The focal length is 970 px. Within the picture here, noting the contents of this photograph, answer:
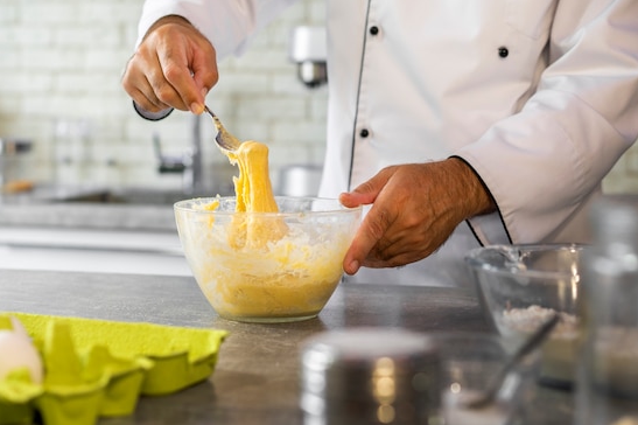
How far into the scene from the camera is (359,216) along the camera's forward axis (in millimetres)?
1273

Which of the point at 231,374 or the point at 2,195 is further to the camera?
the point at 2,195

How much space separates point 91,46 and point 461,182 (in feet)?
7.09

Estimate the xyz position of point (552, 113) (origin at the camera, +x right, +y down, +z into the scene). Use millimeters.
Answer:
(366, -155, 1528)

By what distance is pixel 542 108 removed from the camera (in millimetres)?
1545

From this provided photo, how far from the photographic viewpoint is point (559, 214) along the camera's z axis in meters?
1.59

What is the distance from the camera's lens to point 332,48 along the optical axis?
6.13 ft

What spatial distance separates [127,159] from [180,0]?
64.9 inches

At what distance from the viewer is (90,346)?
0.91 meters

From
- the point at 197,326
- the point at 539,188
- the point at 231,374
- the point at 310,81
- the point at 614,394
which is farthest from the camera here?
the point at 310,81

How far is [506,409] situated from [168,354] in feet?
1.03

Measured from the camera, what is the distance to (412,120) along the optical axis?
1.74 m

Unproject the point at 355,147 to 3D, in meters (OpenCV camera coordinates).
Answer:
(0.07, -0.12, 1.78)

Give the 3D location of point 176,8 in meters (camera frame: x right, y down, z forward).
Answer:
(-0.25, -0.35, 1.67)

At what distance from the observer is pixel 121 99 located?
3.27 meters

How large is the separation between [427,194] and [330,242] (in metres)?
0.19

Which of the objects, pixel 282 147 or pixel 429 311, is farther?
pixel 282 147

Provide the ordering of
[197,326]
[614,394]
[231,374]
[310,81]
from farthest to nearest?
[310,81]
[197,326]
[231,374]
[614,394]

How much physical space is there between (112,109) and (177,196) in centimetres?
40

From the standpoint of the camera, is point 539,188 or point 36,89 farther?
point 36,89

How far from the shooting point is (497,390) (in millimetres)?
753

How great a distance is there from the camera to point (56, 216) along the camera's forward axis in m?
2.67

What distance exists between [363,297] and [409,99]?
0.49 m
